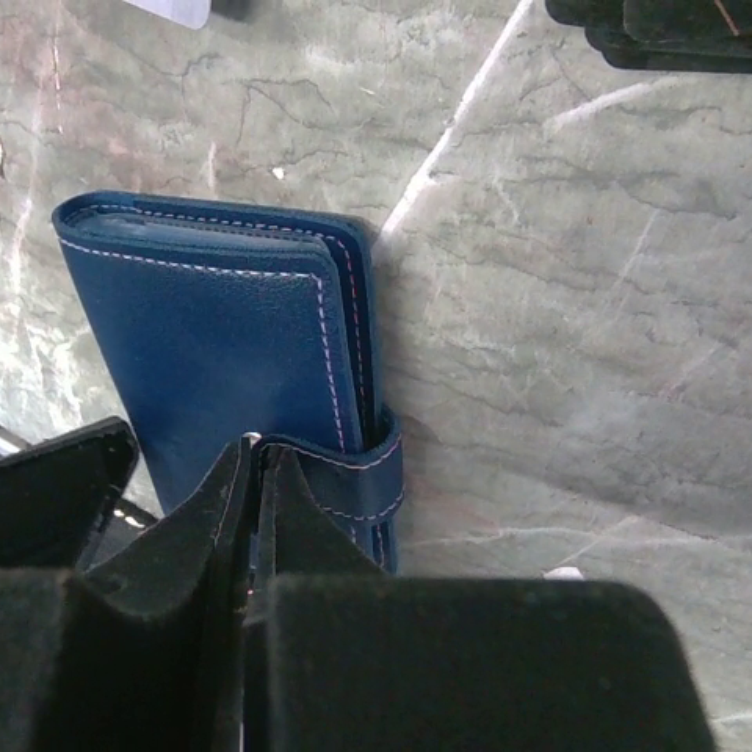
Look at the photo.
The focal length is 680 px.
> Check whether the end effector's approach axis comes within 0.02 metres of the card holder at <223, 285>.
No
> If the end effector travels 0.03 metres straight along where it's pointed, does it stop short of the card holder at <223, 285>?
No
